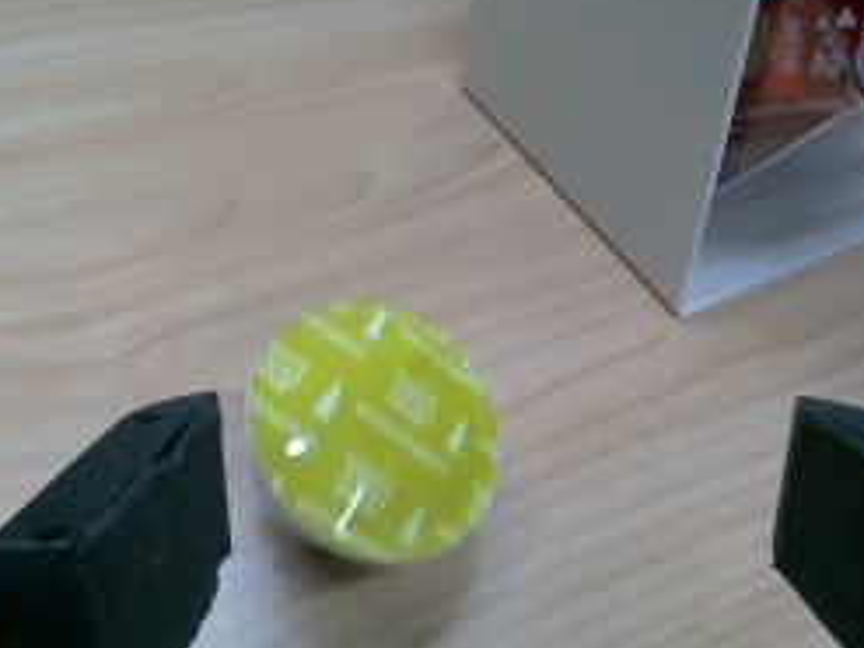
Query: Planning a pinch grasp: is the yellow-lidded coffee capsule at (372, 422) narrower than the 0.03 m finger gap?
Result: No.
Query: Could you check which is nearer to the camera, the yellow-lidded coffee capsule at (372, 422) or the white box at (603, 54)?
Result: the yellow-lidded coffee capsule
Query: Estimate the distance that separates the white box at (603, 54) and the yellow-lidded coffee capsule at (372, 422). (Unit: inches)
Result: Approximately 5.1 in.
